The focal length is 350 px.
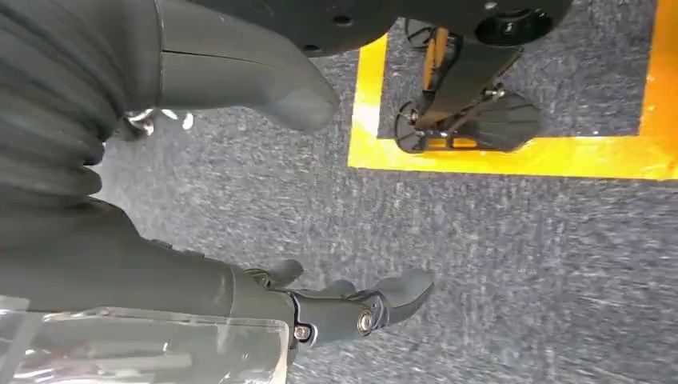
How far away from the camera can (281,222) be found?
84.9 centimetres

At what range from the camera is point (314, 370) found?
2.540ft

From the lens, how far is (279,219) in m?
0.854

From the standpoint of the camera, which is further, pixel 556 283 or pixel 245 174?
pixel 245 174

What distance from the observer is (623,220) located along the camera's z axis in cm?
51.1

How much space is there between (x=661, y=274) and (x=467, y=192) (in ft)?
0.953

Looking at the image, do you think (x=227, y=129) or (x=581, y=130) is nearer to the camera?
(x=581, y=130)

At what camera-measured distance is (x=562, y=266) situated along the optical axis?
1.793 ft

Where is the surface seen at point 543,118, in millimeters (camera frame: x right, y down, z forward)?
(342, -127, 575)

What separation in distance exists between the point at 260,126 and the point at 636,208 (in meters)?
0.786

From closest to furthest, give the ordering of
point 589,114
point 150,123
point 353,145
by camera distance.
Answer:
point 589,114
point 353,145
point 150,123

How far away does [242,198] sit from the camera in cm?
92.4

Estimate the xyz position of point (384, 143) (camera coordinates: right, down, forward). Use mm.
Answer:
(95, -106, 721)

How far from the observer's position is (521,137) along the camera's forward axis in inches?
22.69

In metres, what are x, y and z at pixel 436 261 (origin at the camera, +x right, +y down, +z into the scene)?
(0.184, 0.126, 0.652)

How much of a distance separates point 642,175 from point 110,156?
150.9cm

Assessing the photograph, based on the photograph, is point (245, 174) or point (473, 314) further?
point (245, 174)

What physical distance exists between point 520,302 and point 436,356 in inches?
7.22

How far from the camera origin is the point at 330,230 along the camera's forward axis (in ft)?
2.551

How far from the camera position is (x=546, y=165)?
568mm

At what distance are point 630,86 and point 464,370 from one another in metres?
0.533

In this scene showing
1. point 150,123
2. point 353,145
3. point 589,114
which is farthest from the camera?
point 150,123
